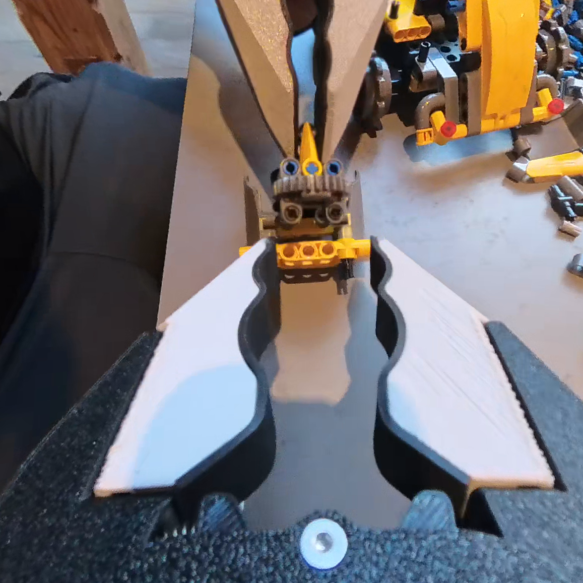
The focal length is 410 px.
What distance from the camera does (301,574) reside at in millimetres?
50

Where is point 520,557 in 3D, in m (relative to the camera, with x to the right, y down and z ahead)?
(0.029, 0.033, 0.049)

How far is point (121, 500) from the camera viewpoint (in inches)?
2.51

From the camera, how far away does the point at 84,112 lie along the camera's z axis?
38.3 cm

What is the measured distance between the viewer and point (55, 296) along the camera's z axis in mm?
301

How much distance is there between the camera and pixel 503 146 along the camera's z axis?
229 mm

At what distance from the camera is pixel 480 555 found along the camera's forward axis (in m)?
0.05

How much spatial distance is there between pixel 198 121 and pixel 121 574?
0.24 meters

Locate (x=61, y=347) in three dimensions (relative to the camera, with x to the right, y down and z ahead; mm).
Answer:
(-148, 36, 282)

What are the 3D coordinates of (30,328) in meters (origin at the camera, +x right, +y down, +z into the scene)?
(-0.171, 0.024, 0.288)

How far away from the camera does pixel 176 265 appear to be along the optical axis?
20.2 centimetres

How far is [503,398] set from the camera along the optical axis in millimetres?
74

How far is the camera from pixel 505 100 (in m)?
0.20

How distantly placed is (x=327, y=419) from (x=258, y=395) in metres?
0.10
